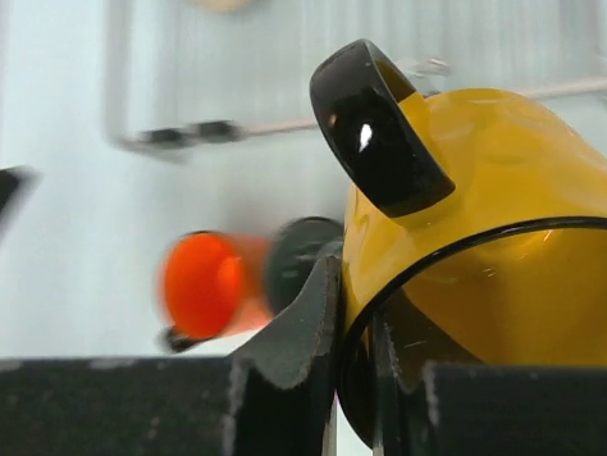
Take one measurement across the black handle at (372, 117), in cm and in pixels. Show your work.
Actual size ≈ 3.5 cm
Edge pixels: (338, 49), (418, 209)
Size in the image = √((418 - 338)² + (209 - 49)²) = 179 px
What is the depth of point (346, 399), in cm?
10.7
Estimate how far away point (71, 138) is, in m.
0.597
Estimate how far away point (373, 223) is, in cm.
11.4
